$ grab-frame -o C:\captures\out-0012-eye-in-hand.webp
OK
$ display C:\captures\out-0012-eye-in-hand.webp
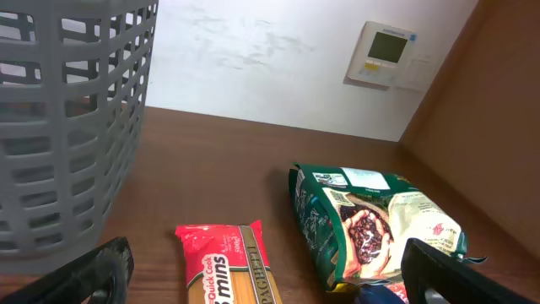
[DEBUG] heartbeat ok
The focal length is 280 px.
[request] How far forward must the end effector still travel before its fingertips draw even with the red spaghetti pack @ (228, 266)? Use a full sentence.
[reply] The along-axis distance from the fingertips to the red spaghetti pack @ (228, 266) works out to 10.9 cm.
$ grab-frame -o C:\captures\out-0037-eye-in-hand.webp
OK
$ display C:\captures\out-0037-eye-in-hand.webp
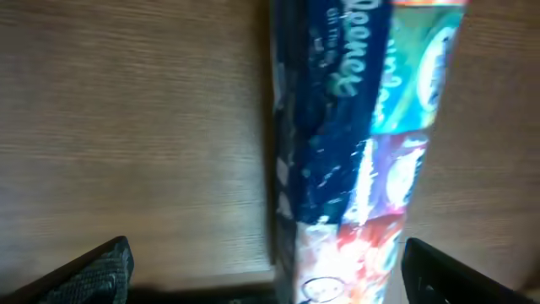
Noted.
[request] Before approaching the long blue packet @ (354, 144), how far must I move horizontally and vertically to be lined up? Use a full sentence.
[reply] The lateral and vertical move bringing the gripper in line with the long blue packet @ (354, 144) is 4.0 cm right and 2.2 cm up.
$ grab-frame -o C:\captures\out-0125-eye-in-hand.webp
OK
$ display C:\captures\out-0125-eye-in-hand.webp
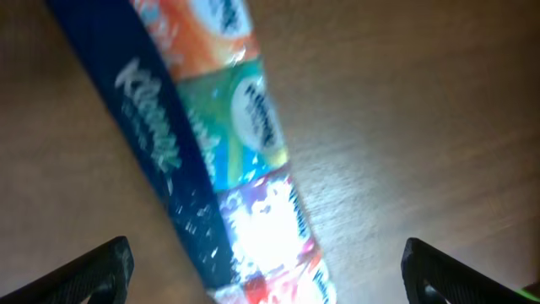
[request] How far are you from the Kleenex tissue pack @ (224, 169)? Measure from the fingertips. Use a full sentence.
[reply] The Kleenex tissue pack @ (224, 169) is located 4.4 cm from the end effector's fingertips.
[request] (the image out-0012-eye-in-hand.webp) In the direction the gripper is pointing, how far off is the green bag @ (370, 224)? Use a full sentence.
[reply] The forward distance from the fingertips along the approach axis to the green bag @ (370, 224) is 16.6 cm.
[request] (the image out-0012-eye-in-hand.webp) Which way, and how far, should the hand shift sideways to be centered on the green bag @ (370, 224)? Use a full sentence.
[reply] The lateral move that lines the hand up with the green bag @ (370, 224) is 11.1 cm right.
